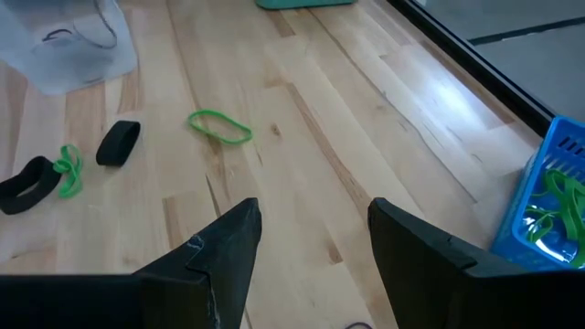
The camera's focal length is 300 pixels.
Looking through the camera, the point at column 381, row 206 is about 3.8 inches away.
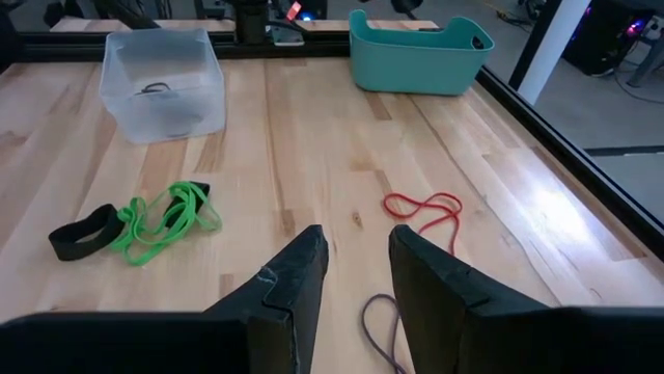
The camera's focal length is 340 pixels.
Looking through the camera, the point at column 276, row 247 is about 11.8 inches away.
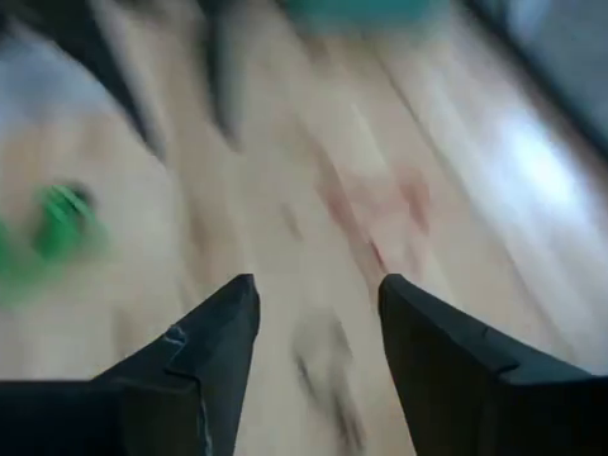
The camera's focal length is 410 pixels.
Looking through the camera, the point at column 286, row 221 is about 11.9 inches away.
